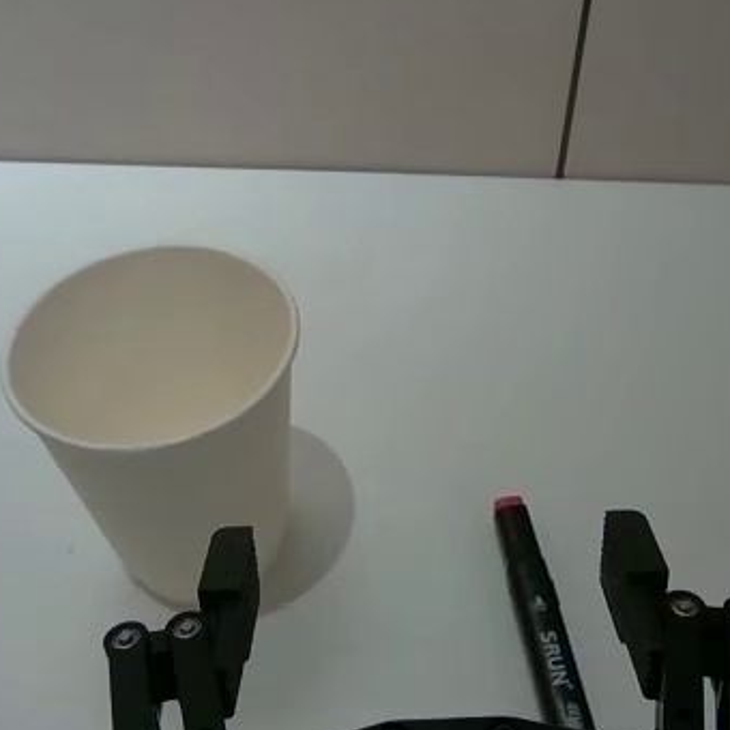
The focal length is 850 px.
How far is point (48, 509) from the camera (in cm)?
35.4
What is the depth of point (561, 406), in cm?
39.3
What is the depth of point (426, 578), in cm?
33.2
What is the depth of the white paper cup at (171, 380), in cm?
31.2
